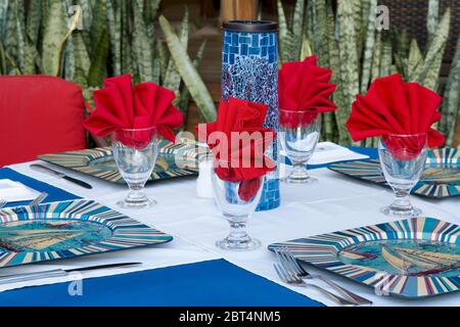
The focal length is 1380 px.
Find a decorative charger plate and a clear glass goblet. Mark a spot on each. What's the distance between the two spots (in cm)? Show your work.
Decorative charger plate: at (108, 166), depth ≈ 305.7 cm
Clear glass goblet: at (403, 170), depth ≈ 260.5 cm
Offset in the image plane ≈ 59.4 cm
Depth offset = 305.7 - 260.5 = 45.2 cm
Straight-line distance = √(offset in the image plane² + depth offset²) = √(59.4² + 45.2²) = 74.6 cm
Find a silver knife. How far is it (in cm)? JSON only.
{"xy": [58, 175], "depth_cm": 299.8}
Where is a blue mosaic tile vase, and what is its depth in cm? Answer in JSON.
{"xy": [254, 82], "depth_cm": 263.2}
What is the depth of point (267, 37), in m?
2.638
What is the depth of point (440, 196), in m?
2.734
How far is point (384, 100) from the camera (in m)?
2.677
